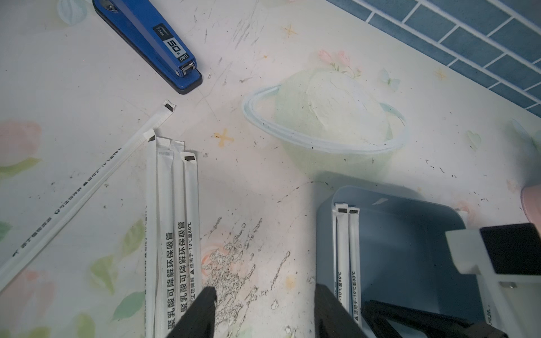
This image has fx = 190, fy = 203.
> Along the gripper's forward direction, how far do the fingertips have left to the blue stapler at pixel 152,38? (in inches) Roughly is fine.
~7 inches
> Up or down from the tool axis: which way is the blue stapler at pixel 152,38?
up
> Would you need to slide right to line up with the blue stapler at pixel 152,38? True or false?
false
